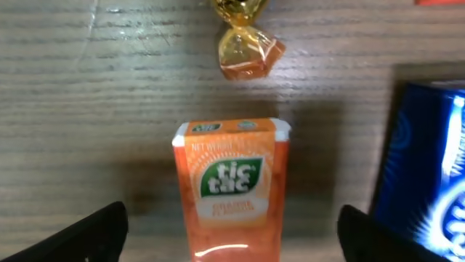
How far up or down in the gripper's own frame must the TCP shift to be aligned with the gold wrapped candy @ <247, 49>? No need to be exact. 6 centimetres up
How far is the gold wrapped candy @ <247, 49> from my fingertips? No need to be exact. about 7 centimetres
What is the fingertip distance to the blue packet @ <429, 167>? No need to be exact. about 8 centimetres
